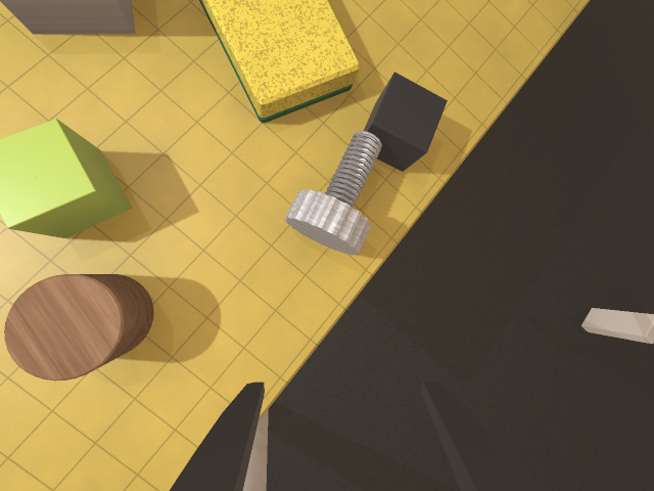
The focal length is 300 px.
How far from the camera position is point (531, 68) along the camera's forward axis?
9.73 inches

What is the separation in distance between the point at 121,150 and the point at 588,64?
6.691 ft

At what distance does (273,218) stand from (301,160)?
45mm

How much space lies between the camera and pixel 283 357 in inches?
7.54

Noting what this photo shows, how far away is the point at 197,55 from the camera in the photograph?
0.20 meters

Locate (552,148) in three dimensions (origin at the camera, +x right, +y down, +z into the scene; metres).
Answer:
(1.020, -0.437, 1.370)

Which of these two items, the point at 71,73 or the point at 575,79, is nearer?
the point at 71,73

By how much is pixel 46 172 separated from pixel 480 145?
1462 mm

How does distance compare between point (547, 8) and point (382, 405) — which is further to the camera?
point (382, 405)

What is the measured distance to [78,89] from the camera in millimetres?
185

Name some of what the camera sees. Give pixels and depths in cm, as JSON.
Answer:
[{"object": "bolt", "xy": [332, 212], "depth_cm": 15.8}, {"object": "block", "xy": [405, 121], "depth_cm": 18.0}, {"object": "cube", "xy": [56, 182], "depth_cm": 14.2}, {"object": "cylinder", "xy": [77, 323], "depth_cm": 13.9}, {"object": "sponge", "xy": [284, 51], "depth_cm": 18.4}]

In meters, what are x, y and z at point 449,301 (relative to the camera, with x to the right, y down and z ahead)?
(0.489, 0.223, 1.211)

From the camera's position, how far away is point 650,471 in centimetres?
130.5

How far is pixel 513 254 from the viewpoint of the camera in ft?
4.21

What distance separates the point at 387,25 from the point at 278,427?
1.17 meters

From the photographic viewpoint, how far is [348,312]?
3.722 feet

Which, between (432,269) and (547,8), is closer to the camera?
(547,8)

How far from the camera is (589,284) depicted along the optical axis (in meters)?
1.34
